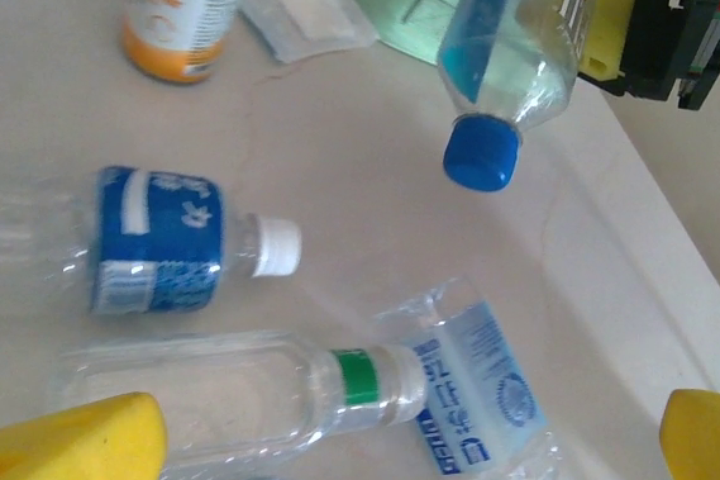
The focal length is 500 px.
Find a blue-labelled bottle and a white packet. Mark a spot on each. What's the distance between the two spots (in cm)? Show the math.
Blue-labelled bottle: at (510, 50), depth ~ 20.6 cm
White packet: at (299, 5), depth ~ 37.8 cm
Offset in the image plane ~ 15.8 cm
Depth offset = 37.8 - 20.6 = 17.2 cm
Total distance = sqrt(offset in the image plane**2 + depth offset**2) = sqrt(15.8**2 + 17.2**2) = 23.4 cm
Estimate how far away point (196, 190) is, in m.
0.213
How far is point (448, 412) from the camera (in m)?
0.260
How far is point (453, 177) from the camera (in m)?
0.217
